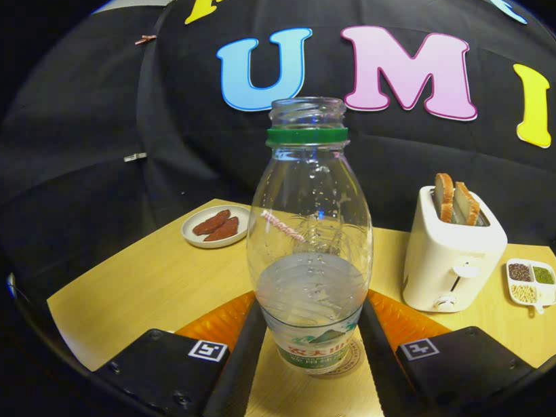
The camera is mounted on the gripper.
Along the camera's viewing axis, the coaster at pixel 348,362 is 176 millimetres out.
From the lens, the bottle at pixel 309,236 is about 85 millimetres away.
Of the spot at pixel 264,219 and the spot at pixel 176,225, the one in front from the camera's view is the spot at pixel 264,219.
